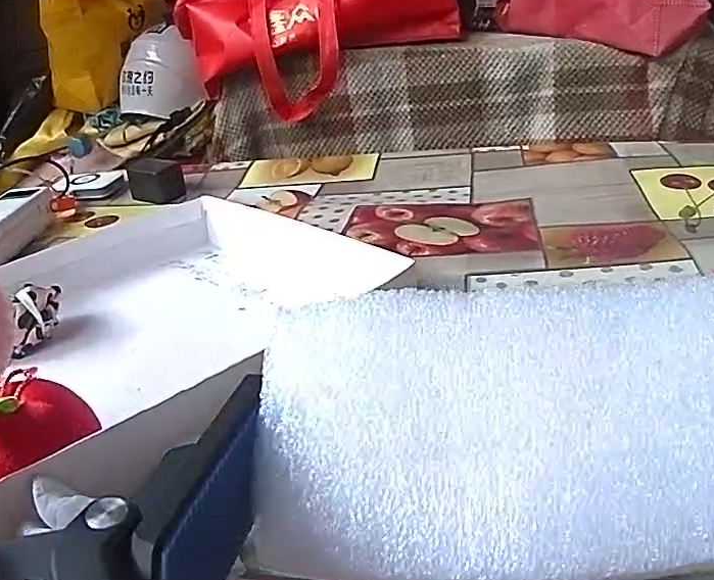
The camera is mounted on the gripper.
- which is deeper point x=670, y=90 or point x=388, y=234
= point x=670, y=90
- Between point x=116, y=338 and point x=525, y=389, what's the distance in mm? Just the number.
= 351
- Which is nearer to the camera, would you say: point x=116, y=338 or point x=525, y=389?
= point x=525, y=389
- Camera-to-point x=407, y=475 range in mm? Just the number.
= 101
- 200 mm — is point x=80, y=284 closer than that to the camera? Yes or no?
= No.
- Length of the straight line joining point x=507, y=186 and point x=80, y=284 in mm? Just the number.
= 398
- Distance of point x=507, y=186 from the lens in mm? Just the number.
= 589
